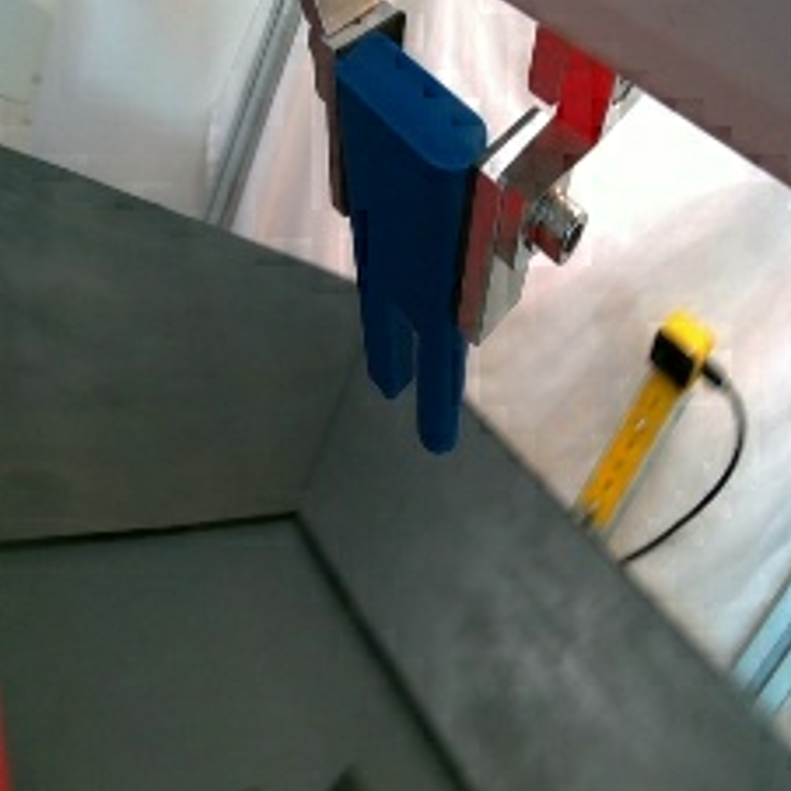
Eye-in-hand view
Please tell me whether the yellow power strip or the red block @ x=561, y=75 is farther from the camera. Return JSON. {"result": "yellow power strip"}
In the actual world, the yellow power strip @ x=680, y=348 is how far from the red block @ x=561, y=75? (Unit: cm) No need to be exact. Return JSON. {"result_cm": 47}
